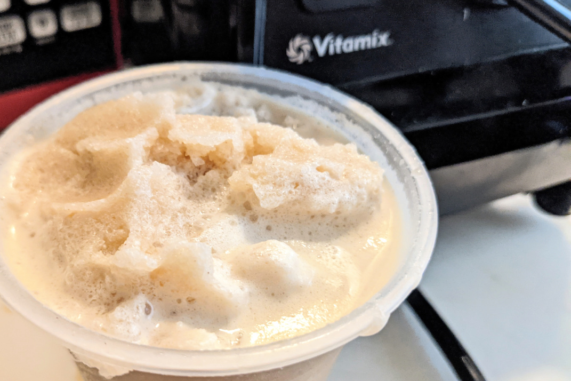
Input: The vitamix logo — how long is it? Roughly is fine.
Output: approximately 44 millimeters
